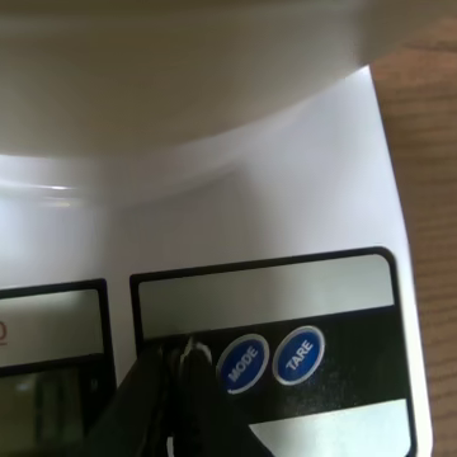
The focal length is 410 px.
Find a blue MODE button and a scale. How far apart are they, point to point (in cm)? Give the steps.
Blue MODE button: at (244, 357), depth ≈ 9.8 cm
Scale: at (13, 290), depth ≈ 9.2 cm
Difference across the image ≈ 5.5 cm
Depth difference = 9.8 - 9.2 = 0.6 cm
Distance = √(difference across the image² + depth difference²) = √(5.5² + 0.6²) = 5.5 cm
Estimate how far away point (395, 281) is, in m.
0.105
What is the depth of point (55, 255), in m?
0.095
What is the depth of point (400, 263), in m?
0.105
